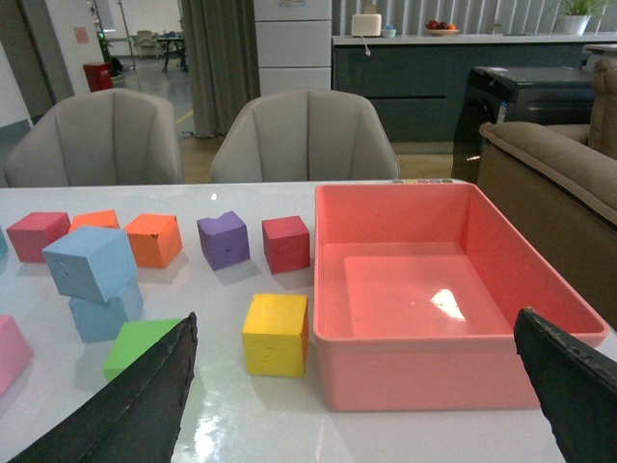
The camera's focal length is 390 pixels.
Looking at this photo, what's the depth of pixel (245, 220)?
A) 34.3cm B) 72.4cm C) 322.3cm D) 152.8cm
B
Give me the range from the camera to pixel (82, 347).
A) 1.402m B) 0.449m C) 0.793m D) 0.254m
B
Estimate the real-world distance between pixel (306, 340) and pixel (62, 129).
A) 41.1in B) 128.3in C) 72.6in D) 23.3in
A
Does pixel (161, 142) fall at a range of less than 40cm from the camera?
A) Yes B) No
B
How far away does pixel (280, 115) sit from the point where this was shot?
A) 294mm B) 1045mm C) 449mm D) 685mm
B
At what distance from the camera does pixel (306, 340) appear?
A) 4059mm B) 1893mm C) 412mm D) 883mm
C
